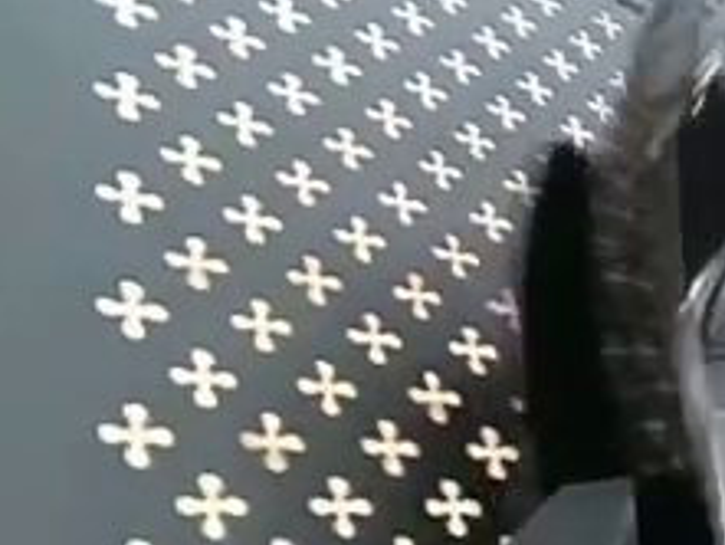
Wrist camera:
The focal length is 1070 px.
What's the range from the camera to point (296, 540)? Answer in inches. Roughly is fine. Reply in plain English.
Point (296, 540) lies at roughly 5 in from the camera.

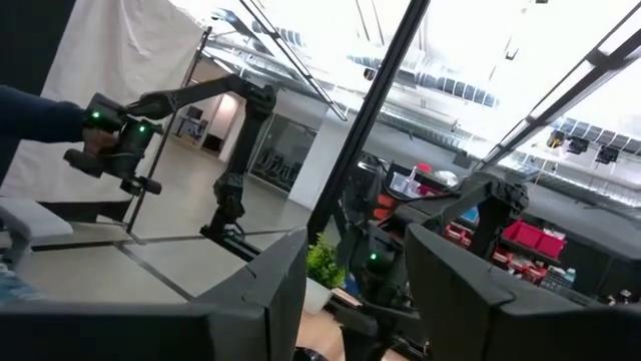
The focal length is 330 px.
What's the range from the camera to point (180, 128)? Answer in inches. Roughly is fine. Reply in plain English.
Point (180, 128) lies at roughly 188 in from the camera.

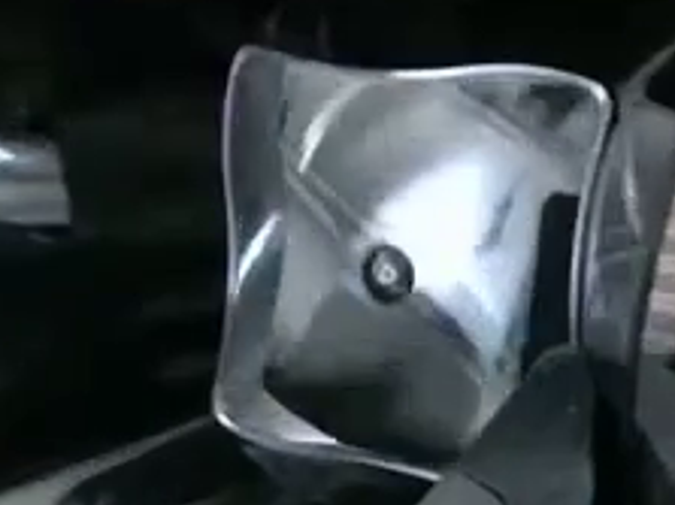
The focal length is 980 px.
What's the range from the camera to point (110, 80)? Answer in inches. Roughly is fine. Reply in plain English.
Point (110, 80) lies at roughly 6 in from the camera.

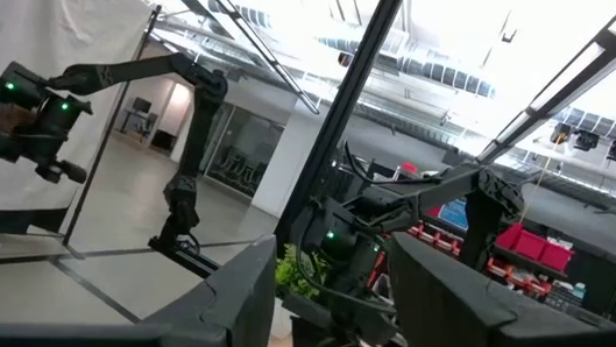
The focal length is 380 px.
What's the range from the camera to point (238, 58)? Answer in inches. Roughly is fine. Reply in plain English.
Point (238, 58) lies at roughly 195 in from the camera.

